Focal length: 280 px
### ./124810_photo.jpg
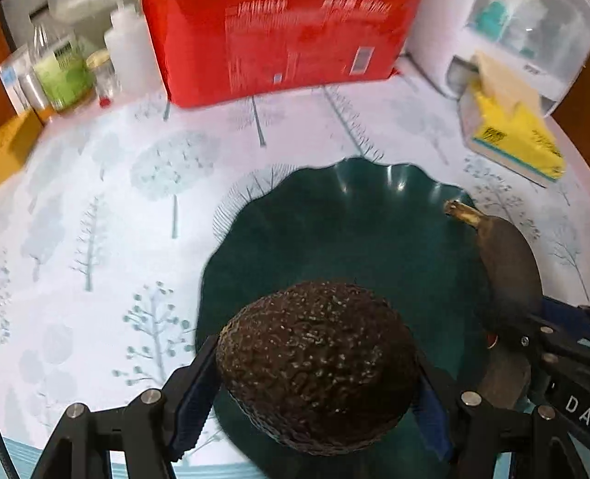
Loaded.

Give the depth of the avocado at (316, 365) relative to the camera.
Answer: About 7.3 cm.
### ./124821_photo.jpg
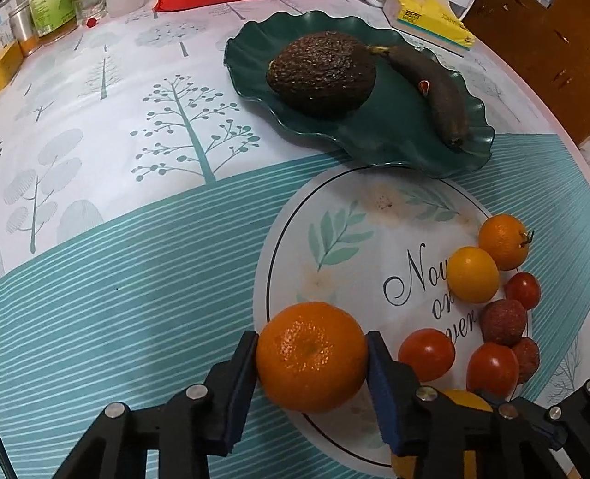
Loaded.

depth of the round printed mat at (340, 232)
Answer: About 15.8 cm.
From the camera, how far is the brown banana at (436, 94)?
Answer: About 20.2 cm.
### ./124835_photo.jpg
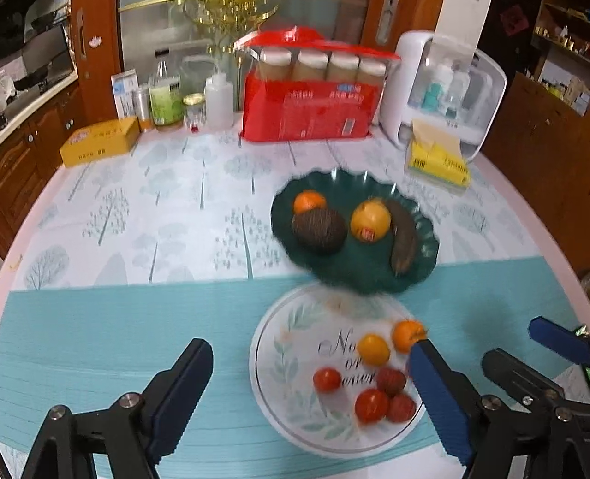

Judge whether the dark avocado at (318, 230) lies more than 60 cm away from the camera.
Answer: No.
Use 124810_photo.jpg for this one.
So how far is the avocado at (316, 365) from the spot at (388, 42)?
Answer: About 34.1 cm.
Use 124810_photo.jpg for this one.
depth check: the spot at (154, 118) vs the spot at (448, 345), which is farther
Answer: The spot at (154, 118).
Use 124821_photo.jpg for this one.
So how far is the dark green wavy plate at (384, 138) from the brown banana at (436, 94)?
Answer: About 8.0 cm.
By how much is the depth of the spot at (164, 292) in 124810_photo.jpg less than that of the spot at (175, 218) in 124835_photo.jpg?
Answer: 21.0 cm.
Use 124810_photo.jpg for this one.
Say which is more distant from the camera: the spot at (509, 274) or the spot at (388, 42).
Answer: The spot at (388, 42).
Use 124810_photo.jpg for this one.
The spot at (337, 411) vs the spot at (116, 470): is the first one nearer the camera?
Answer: Yes.
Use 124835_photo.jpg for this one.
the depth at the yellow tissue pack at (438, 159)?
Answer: About 49.8 cm.
